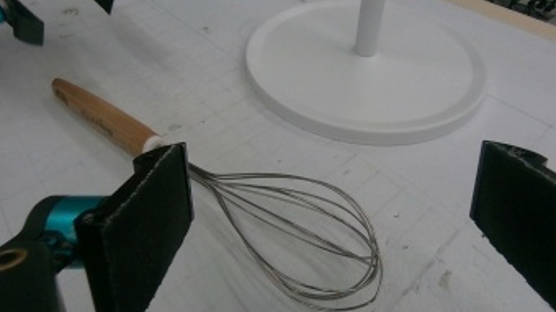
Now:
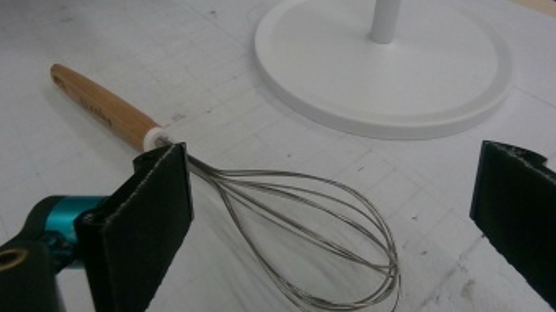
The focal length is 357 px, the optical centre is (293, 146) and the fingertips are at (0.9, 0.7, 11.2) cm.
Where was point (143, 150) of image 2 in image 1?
[142, 153]
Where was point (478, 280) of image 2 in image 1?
[454, 270]
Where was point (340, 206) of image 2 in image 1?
[328, 205]
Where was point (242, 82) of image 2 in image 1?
[235, 94]
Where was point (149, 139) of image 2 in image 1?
[148, 147]
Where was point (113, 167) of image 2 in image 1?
[113, 174]
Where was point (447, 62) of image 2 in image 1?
[425, 73]
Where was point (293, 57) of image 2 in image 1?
[282, 70]
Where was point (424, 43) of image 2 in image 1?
[404, 55]
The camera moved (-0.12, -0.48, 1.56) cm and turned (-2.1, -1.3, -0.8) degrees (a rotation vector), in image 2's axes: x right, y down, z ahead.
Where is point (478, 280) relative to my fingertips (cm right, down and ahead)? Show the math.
Same point in image 1: (454, 270)
Lens distortion: small
With the camera's turn undone = (454, 270) rotated by (2.1, 1.3, 0.8) degrees = (460, 259)
Disparity in y = 259 - 280 = -21 px
Pixels from centre = 259 - 146 = 113 px
Depth = (focal length * move down - pixels from centre * move ahead) / disparity = (357 * (-0.48) - 113 * 1.56) / (-21) = (-171.36 - 176.28) / (-21) = -347.64 / (-21) = 16.6 cm
Right of the camera = (x - centre x) * depth / focal length = (478 - 293) * 16.6 / 357 = 8.6 cm
Down from the camera = (y - centre y) * depth / focal length = (280 - 146) * 16.6 / 357 = 6.2 cm
Offset = (right, down, depth) - fingertips = (8.6, 6.2, 16.6) - (0.9, 0.7, 11.2) = (7.7, 5.5, 5.4) cm
If I closed now, would that point be between the fingertips? no
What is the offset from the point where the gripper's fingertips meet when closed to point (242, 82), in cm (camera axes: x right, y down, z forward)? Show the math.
Same point in image 1: (235, 94)
Lens distortion: small
With the camera's turn undone = (235, 94) rotated by (2.1, 1.3, 0.8) degrees = (244, 80)
Disparity in x = 244 - 242 = 2 px, too small to triangulate
Depth ~ 26.9 cm
Right of the camera = (x - centre x) * depth / focal length = (242 - 293) * 26.9 / 357 = -3.8 cm
Down from the camera = (y - centre y) * depth / focal length = (82 - 146) * 26.9 / 357 = -4.8 cm
Offset = (right, down, depth) - fingertips = (-3.8, -4.8, 26.9) - (0.9, 0.7, 11.2) = (-4.7, -5.5, 15.7) cm
If I closed now, would that point be between the fingertips? no
